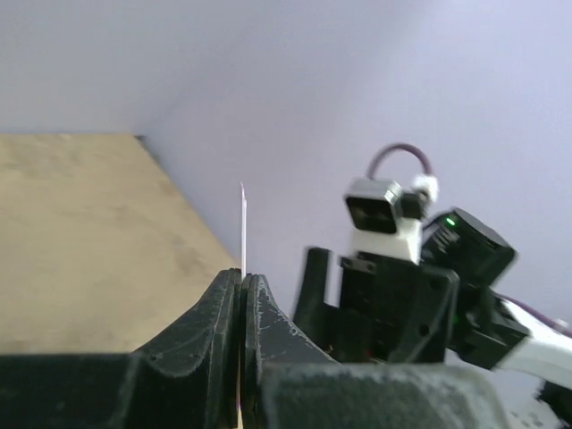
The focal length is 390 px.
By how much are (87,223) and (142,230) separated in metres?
0.106

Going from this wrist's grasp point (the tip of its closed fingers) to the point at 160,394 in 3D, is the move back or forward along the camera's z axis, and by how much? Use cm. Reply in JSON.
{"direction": "back", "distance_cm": 10.6}

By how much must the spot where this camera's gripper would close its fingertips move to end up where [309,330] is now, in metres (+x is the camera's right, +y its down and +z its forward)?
(0.035, 0.068, 0.163)

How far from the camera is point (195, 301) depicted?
63.1 centimetres

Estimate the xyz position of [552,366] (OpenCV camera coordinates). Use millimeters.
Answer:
(285, 163, 426)

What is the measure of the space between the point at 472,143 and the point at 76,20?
26.64 inches

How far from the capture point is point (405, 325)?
276mm

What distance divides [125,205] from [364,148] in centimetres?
46.6

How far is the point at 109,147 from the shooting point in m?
0.707

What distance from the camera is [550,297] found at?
770 mm

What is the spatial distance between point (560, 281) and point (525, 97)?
35.2 centimetres

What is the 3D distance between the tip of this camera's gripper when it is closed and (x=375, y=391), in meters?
0.119

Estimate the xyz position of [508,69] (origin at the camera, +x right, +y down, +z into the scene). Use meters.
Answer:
(0.393, -0.258, 0.704)

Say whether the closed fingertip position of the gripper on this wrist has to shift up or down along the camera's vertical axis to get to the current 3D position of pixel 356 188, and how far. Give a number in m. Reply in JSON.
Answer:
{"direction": "up", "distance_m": 0.047}

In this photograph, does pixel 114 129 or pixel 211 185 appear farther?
pixel 211 185

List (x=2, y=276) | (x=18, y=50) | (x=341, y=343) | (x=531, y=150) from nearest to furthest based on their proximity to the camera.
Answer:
1. (x=341, y=343)
2. (x=2, y=276)
3. (x=18, y=50)
4. (x=531, y=150)

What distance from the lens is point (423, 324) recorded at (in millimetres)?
271

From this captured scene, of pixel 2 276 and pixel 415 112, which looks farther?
pixel 415 112

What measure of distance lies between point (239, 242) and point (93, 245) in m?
0.397

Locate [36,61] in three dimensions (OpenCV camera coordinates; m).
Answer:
(-0.308, -0.189, 0.454)

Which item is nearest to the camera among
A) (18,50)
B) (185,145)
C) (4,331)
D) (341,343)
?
(341,343)

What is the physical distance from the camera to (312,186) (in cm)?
82.1

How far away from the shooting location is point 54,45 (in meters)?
0.456

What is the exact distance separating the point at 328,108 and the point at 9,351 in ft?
2.149

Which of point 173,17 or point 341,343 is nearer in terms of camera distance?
point 341,343

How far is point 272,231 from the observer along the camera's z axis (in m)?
0.860

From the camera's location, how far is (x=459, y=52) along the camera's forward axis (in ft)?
2.347
